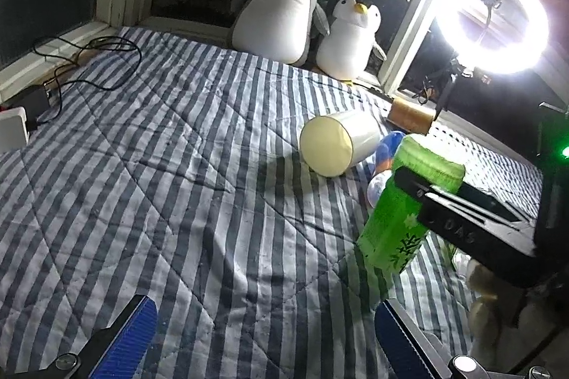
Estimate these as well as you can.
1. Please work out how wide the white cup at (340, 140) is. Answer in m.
0.065 m, roughly.
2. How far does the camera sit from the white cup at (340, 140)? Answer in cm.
Close to 32.4 cm.
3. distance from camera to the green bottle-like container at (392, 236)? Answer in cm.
It's 23.7 cm away.
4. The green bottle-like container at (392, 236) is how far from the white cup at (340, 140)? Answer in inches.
Estimated: 5.3 in.
